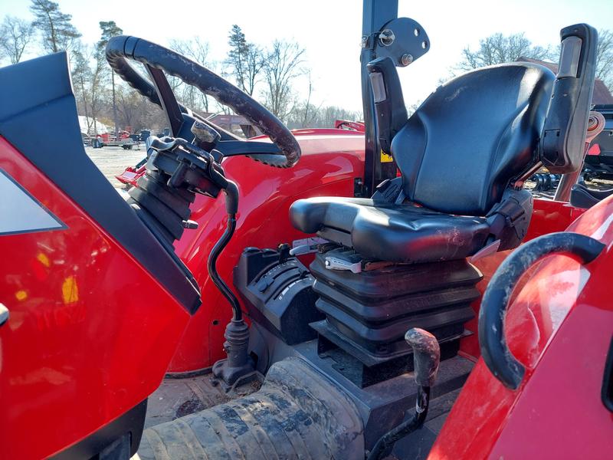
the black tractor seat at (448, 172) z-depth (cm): 183
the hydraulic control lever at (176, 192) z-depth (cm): 115
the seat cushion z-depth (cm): 145
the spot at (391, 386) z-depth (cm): 161
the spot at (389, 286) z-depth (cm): 157
